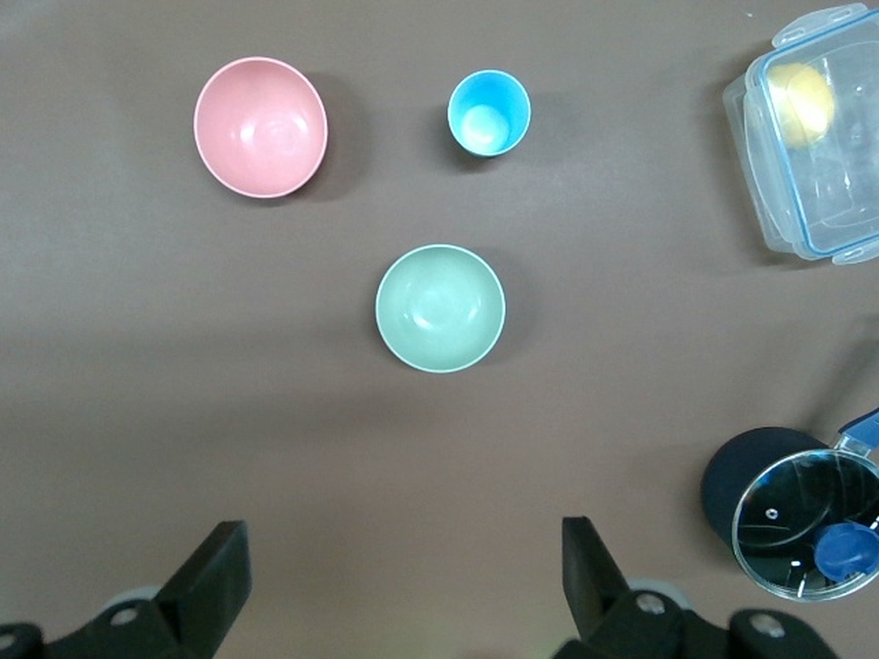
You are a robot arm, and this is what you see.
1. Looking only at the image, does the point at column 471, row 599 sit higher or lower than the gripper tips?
Lower
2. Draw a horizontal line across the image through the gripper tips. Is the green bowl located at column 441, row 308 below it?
No
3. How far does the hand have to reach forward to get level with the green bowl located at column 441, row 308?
Approx. 0.441 m
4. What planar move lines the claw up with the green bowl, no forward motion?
Right by 0.014 m / up by 0.035 m
